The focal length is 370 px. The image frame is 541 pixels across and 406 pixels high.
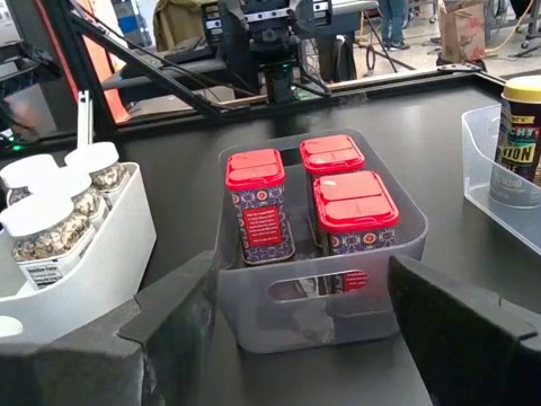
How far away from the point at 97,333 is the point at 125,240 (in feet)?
0.882

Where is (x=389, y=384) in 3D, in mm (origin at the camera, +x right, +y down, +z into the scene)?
(74, 113, 226)

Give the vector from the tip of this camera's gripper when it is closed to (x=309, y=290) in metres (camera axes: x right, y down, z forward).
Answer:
(0.014, 0.035, 0.122)

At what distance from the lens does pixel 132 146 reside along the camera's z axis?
2.389ft

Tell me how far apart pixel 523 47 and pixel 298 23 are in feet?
13.445

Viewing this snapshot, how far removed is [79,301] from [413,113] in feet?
1.939

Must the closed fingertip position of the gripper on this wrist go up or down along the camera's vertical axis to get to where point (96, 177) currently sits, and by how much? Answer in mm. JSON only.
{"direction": "up", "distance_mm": 42}

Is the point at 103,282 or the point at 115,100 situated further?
the point at 115,100

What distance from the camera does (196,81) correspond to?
1062 mm

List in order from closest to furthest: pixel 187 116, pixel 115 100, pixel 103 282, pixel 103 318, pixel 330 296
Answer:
1. pixel 103 318
2. pixel 330 296
3. pixel 103 282
4. pixel 187 116
5. pixel 115 100

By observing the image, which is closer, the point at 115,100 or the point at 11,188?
the point at 11,188

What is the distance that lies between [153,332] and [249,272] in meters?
0.146

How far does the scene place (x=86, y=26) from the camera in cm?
66.4

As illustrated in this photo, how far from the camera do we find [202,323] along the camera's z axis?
0.296ft

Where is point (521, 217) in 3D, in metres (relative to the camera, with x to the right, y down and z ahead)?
(0.221, 0.012, 0.320)

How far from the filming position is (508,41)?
3.628 metres

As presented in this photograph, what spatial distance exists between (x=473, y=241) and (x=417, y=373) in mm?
151

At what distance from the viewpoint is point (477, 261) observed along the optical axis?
0.305 metres

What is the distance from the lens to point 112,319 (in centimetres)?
6.5

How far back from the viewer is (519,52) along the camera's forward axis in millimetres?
3485

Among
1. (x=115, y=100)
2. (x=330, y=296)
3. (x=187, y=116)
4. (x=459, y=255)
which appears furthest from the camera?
(x=115, y=100)

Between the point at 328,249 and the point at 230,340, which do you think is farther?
the point at 230,340

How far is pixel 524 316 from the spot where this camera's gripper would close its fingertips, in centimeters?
5.5

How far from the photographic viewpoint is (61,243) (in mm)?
250

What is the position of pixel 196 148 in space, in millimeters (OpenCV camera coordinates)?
(-131, -97, 654)

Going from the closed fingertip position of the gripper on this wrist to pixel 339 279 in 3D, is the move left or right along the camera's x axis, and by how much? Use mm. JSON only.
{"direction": "right", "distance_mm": 32}

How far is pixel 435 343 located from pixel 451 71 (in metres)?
0.861
